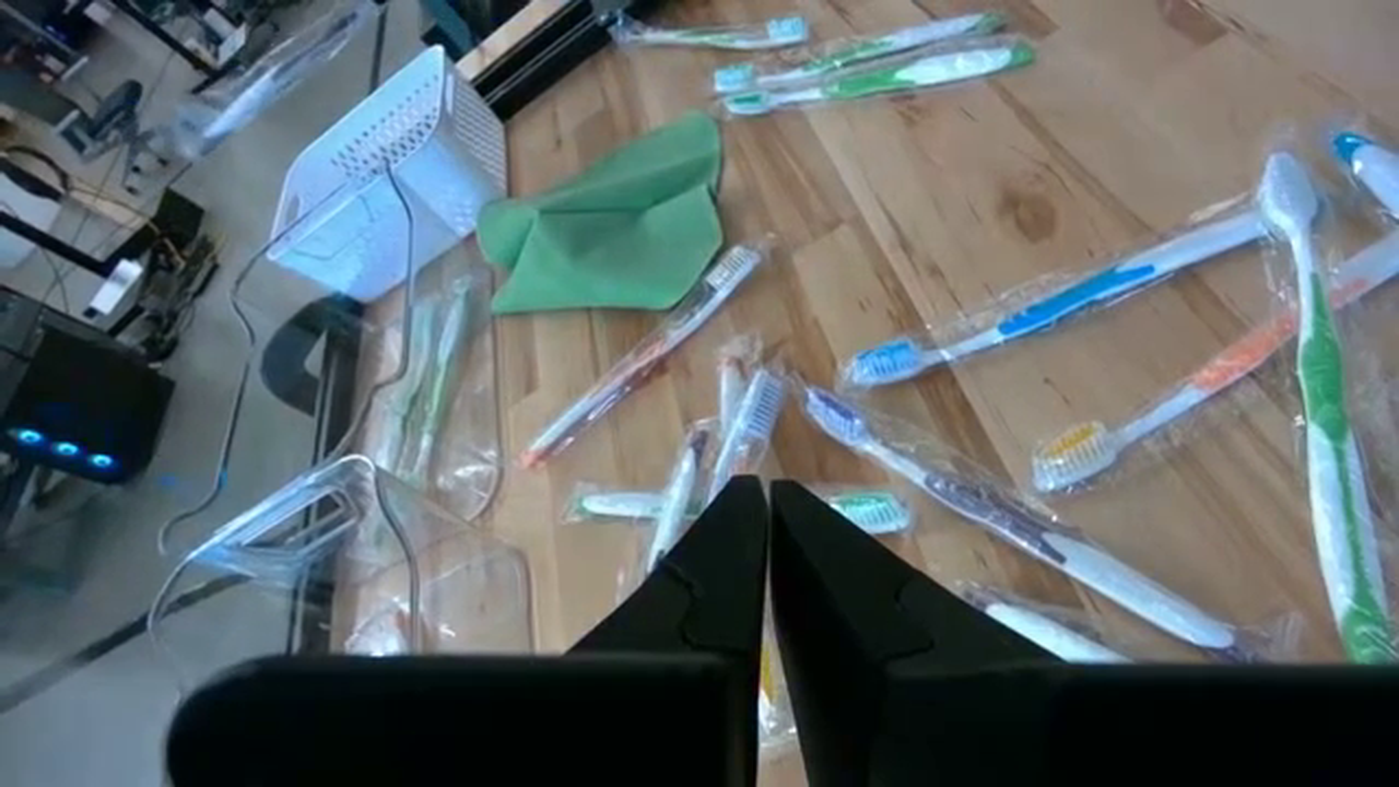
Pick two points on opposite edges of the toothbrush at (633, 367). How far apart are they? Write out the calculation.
Physical span: about 18.0 cm
Edge pixels: (532, 466), (754, 249)
Apparent span = sqrt((754 - 532)^2 + (466 - 249)^2) = 310 px
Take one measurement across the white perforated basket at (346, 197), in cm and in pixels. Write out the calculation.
Physical span: about 20.6 cm
Edge pixels: (294, 268), (487, 107)
Apparent span = sqrt((487 - 294)^2 + (268 - 107)^2) = 251 px
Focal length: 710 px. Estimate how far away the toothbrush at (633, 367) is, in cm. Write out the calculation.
Distance from the camera = focal length * physical span / apparent span = 710 * 18.0 / 310 = 41.2 cm
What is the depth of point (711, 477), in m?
0.33
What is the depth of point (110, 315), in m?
3.44
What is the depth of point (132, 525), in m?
2.73
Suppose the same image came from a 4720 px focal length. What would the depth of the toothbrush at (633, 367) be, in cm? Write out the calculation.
Distance from the camera = focal length * physical span / apparent span = 4720 * 18.0 / 310 = 274.1 cm
